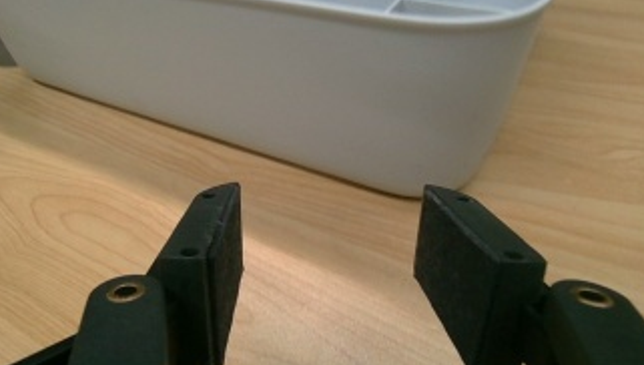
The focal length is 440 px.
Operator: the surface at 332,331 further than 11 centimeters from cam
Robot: yes
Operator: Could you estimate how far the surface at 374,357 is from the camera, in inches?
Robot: Somewhere near 5.4 inches.
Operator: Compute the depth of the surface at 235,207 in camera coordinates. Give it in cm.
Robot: 9.4 centimeters.
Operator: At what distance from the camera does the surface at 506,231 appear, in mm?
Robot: Depth: 82 millimeters.
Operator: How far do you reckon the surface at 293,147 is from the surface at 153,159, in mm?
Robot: Looks like 74 millimeters.
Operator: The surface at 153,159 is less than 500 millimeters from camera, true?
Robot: yes
